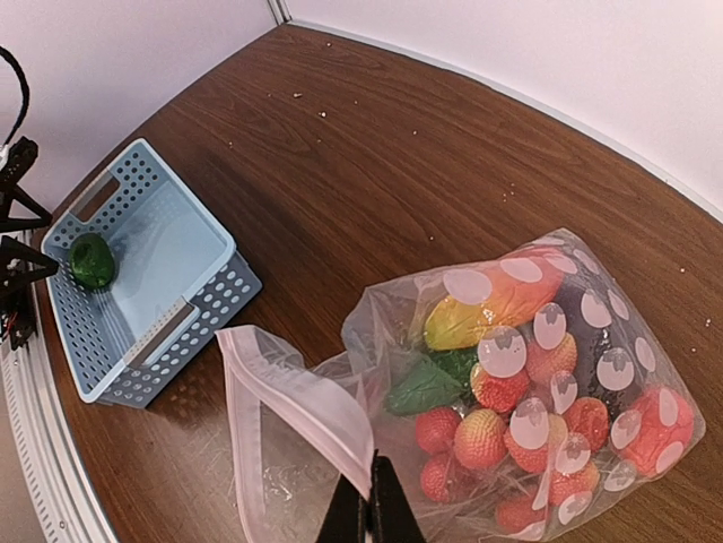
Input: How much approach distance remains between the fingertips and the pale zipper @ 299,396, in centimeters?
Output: 1.1cm
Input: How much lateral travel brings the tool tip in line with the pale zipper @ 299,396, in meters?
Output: left: 0.019m
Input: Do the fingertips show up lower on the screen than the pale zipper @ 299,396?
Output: yes
